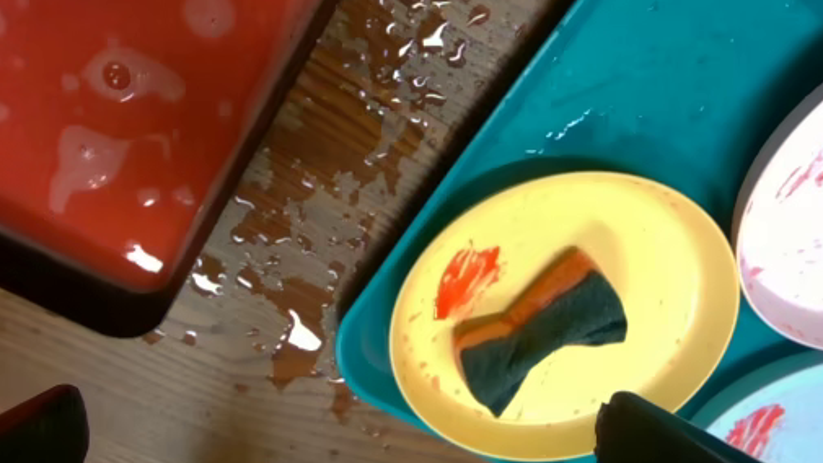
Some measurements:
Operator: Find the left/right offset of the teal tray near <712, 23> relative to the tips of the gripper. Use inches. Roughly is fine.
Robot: right 7 inches
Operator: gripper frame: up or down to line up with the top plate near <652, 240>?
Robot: down
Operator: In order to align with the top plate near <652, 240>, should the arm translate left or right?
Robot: right
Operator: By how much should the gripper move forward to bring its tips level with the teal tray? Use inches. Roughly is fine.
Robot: 7 inches
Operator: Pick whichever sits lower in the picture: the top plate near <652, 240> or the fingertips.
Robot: the fingertips
